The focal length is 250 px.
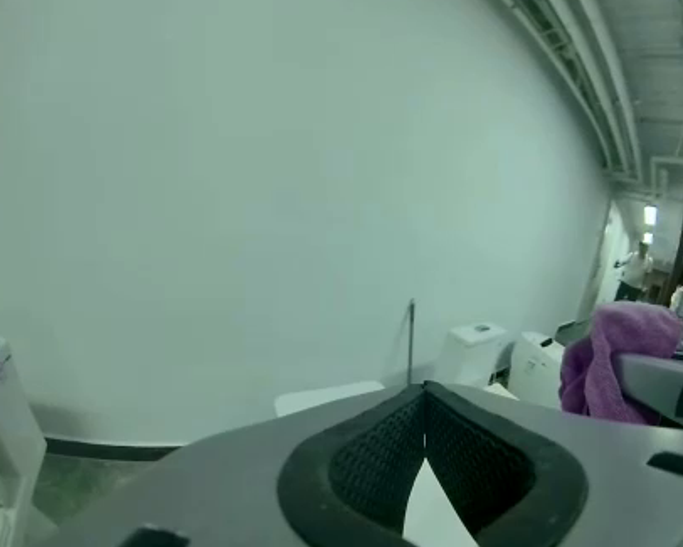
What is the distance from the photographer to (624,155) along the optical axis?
1.49 m

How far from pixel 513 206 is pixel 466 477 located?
69.72 inches

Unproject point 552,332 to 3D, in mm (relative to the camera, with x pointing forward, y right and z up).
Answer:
(2386, 2524, -785)

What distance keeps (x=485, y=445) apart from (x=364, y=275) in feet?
3.38

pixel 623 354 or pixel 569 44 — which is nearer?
pixel 623 354

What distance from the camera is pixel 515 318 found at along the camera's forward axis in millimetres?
1796

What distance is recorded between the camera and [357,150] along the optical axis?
2.993 ft

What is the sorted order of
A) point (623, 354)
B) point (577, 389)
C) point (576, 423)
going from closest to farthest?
1. point (576, 423)
2. point (623, 354)
3. point (577, 389)

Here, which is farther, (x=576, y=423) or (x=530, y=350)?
(x=530, y=350)

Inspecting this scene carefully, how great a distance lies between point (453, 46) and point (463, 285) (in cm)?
130.4

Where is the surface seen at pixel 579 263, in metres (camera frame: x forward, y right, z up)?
(2.254, 2.895, 0.092)

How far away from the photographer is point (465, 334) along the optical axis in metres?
1.01

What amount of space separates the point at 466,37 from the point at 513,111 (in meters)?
0.55

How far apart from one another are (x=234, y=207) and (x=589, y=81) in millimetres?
2588

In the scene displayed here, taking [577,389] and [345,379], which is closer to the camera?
[577,389]

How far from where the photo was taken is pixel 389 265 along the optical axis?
3.689ft

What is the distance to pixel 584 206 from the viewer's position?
6.291 ft

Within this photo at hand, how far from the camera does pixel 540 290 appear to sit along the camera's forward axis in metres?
1.88

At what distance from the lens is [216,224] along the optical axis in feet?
2.68

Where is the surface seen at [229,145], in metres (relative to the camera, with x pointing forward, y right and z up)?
(0.757, -0.368, 0.390)

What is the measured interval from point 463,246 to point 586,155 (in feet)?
7.02

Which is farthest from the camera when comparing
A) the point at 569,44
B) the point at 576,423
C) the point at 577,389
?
the point at 569,44

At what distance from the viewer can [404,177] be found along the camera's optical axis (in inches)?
40.23
